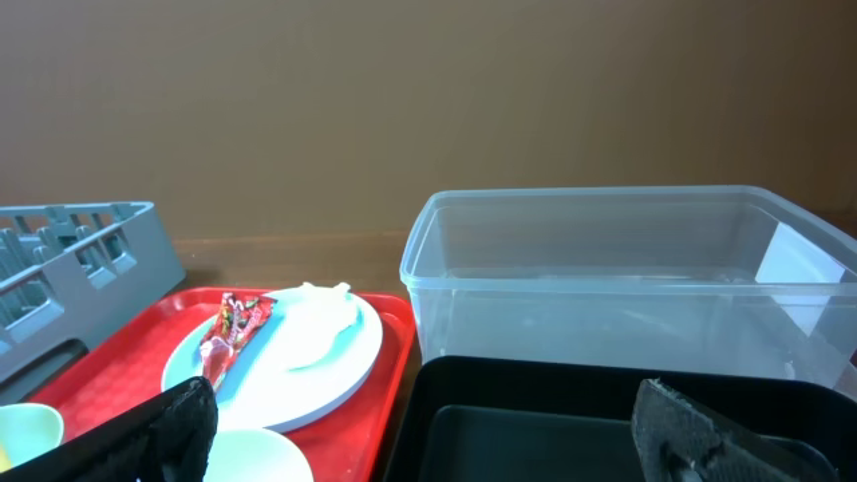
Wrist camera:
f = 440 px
Assuming the fingertips can cover 120 millimeters in a straight line, is the plate seen at <272, 396> close enough for them to reach? (Y/N)
N
As seen from the wrist camera, should the black tray seen at <513, 421> be pushed left or right so that it lines up with the gripper?
left
